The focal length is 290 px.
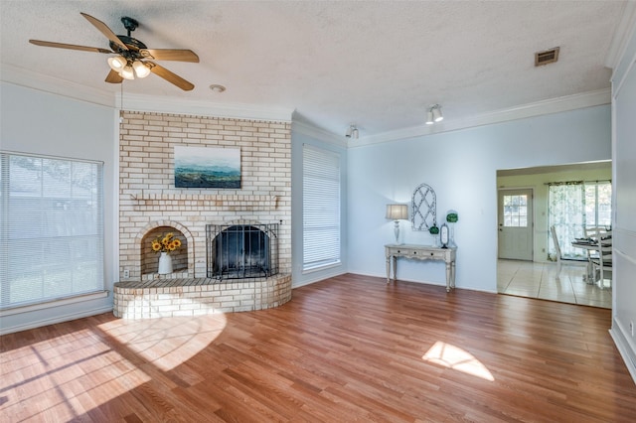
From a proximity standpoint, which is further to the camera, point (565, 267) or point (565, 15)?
point (565, 267)

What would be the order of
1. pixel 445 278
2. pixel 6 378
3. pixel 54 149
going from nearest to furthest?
pixel 6 378 < pixel 54 149 < pixel 445 278

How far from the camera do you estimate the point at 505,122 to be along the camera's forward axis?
4594mm

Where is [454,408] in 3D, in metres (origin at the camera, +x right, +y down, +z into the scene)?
(0.92, 1.33, 1.93)

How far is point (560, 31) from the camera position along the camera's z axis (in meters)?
2.57

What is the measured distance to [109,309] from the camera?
3.87 metres

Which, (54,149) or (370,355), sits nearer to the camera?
(370,355)

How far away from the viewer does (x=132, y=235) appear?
3.96 m

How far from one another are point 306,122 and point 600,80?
406cm

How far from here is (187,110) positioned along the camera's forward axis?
4.20 m

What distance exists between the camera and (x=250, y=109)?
4.43m

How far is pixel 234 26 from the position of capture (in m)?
2.49

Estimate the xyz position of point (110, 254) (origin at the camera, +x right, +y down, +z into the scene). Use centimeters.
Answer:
(-281, 59, 389)

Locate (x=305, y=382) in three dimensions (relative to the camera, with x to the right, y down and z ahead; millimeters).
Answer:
(-97, 1342, 2240)

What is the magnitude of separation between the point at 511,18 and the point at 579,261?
7.59 m

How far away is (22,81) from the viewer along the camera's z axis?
323 cm

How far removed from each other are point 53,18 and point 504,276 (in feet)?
25.3

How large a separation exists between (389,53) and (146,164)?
3459mm

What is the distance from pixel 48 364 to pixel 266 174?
323 centimetres

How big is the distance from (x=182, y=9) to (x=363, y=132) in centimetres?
403

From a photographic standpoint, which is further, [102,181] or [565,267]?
[565,267]

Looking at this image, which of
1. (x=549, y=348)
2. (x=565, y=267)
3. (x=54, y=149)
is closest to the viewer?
(x=549, y=348)

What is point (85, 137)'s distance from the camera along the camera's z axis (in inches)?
146
